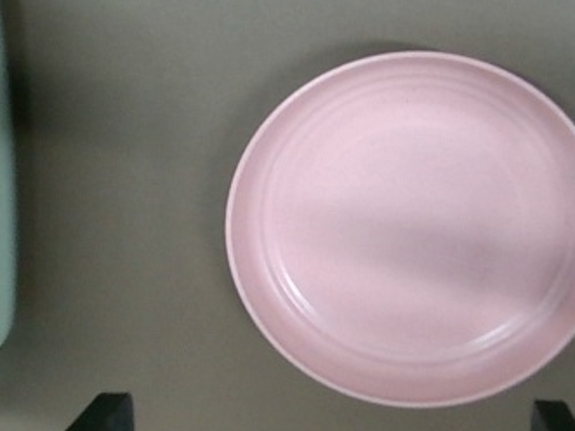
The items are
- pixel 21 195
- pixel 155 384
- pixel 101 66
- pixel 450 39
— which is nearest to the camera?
pixel 450 39

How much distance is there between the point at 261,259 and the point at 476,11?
0.572 ft

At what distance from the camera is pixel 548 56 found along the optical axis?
12.64 inches

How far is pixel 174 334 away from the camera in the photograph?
0.416 metres

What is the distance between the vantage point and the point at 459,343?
38.5 cm

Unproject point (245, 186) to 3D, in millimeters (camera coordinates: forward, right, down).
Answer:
(358, -21, -15)

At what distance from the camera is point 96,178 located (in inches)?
15.26

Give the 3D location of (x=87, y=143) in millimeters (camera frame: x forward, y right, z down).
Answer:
(381, -107, -40)

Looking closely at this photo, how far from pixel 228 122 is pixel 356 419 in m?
0.197

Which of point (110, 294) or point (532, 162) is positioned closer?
point (532, 162)

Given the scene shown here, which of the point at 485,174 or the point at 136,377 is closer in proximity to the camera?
the point at 485,174

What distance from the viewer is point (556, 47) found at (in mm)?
318

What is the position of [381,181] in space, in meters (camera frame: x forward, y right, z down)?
(0.359, 0.051, -0.018)

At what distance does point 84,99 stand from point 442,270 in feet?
0.704

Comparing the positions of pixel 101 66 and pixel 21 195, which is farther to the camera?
pixel 21 195

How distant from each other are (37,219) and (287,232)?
0.472ft

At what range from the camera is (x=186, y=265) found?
1.306 ft

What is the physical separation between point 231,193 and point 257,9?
0.095 metres

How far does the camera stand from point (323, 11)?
333mm

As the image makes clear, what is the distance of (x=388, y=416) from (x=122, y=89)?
9.62 inches

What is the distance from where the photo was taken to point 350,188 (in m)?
0.363

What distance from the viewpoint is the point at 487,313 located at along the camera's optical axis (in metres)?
0.376

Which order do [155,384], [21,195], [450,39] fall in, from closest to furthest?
1. [450,39]
2. [21,195]
3. [155,384]
